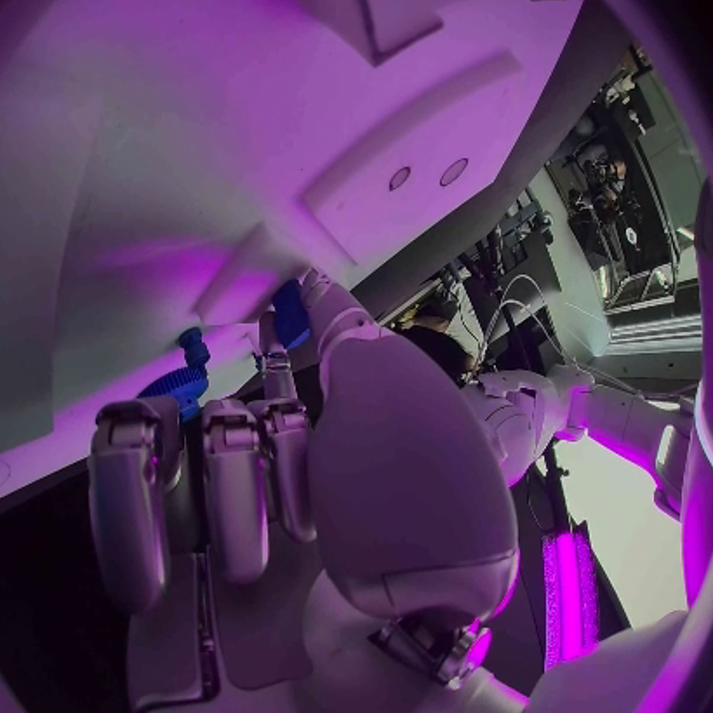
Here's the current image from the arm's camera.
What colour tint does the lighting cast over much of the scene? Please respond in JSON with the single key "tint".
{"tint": "purple"}

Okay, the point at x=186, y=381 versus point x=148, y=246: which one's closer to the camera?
point x=148, y=246

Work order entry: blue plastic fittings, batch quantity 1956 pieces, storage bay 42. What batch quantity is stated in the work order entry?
The stated batch quantity is 1956 pieces.

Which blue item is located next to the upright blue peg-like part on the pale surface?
A blue part with a ridged edge is next to the upright blue peg-like part.

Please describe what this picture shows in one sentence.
The picture shows a wide-angle view of a robotic hand with pale, jointed fingers beside a light-coloured surface holding blue parts, with a cluttered workspace in the background.

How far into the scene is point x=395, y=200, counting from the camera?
12 centimeters

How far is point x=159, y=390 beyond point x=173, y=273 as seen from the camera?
5 centimeters

